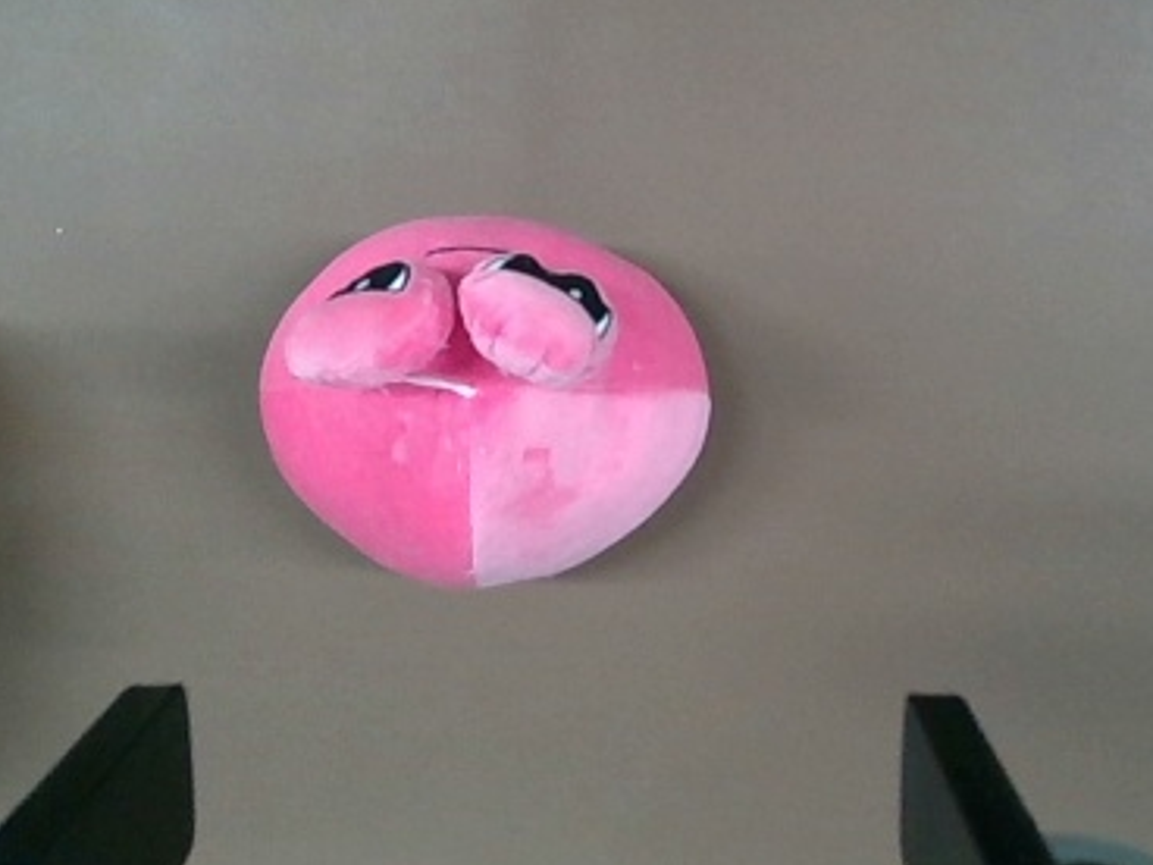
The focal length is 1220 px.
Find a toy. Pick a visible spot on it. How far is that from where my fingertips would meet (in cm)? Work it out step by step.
Where the fingertips would meet: pixel (560, 725), depth ≈ 16.4 cm
Toy: pixel (484, 390), depth ≈ 44.2 cm
Forward = object depth - fingertip depth = 44.2 - 16.4 = 27.8 cm
Right of the fingertips ≈ -4.6 cm
Down from the fingertips ≈ -2.1 cm
Distance = sqrt(forward^2 + right^2 + down^2) = sqrt(27.8^2 + (-4.6)^2 + (-2.1)^2) = 28.3 cm
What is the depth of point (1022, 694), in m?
0.590
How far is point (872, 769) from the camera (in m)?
0.594
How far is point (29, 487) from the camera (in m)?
0.594
